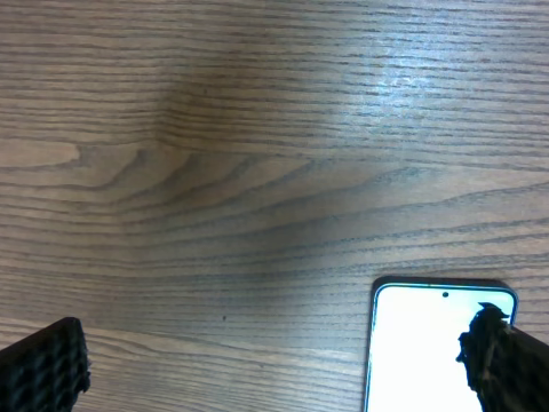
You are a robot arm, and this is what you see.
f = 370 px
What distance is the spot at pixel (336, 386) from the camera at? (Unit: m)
0.240
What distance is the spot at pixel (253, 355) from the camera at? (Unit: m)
0.239
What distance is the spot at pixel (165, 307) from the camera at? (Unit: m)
0.235
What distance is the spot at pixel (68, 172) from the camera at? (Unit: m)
0.215
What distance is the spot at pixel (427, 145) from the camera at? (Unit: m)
0.192
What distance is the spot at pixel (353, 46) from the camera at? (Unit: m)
0.181
